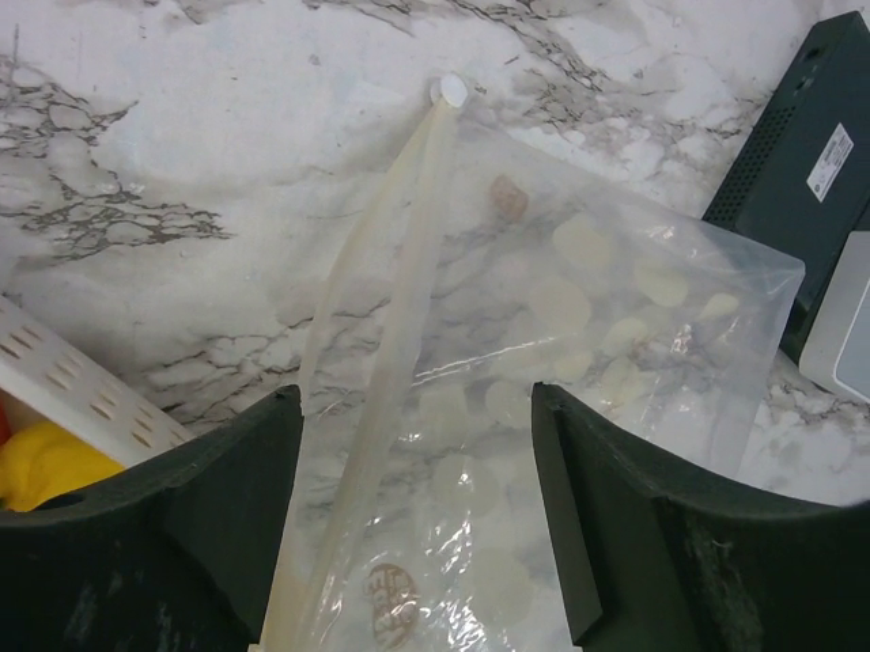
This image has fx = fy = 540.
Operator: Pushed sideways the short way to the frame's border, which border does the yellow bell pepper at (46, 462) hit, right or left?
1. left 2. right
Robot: 1.
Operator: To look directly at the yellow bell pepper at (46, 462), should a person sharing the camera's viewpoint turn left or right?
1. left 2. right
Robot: 1.
